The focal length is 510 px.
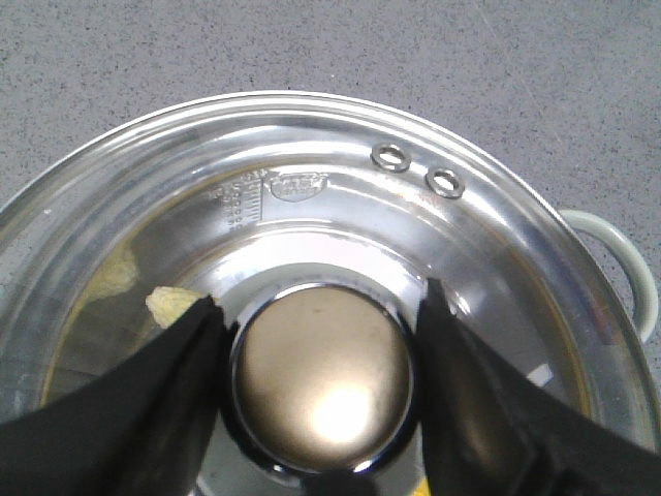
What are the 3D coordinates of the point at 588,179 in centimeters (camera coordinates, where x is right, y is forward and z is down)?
(20.4, 40.5, -3.6)

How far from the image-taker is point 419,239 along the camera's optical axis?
243mm

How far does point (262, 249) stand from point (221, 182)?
46mm

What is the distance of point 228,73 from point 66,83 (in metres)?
0.12

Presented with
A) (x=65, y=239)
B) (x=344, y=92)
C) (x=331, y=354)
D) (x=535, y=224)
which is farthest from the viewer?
(x=344, y=92)

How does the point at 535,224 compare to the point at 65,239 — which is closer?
the point at 65,239

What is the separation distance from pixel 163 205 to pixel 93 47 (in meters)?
0.25

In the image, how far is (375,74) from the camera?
420 millimetres

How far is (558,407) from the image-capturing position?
0.08 meters

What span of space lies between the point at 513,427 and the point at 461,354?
0.075 feet

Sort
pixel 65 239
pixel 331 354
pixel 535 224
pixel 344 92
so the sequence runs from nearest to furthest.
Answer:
pixel 331 354 < pixel 65 239 < pixel 535 224 < pixel 344 92

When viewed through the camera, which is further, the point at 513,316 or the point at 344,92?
the point at 344,92

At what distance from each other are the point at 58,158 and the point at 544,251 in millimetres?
310

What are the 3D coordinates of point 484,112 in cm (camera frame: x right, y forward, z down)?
(12.7, 41.9, -9.3)

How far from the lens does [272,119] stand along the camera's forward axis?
0.22 meters

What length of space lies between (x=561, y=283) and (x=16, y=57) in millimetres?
395

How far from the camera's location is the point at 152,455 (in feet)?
0.25

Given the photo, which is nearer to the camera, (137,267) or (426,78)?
(137,267)

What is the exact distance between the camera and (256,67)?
405 millimetres

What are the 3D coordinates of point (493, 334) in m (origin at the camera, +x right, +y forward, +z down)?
(0.074, 0.232, 0.050)

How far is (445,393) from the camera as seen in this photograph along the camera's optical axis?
98mm

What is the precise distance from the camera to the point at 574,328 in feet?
0.69

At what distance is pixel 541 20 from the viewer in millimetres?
476
